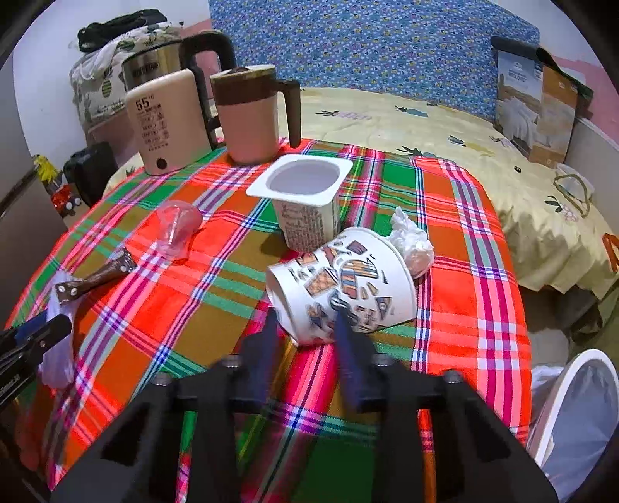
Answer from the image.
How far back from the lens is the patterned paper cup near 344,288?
0.128 metres
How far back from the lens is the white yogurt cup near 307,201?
0.142 metres
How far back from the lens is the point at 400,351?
0.129 metres
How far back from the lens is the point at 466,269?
0.166 metres
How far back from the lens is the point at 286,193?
0.163 metres
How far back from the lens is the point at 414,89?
0.930 metres
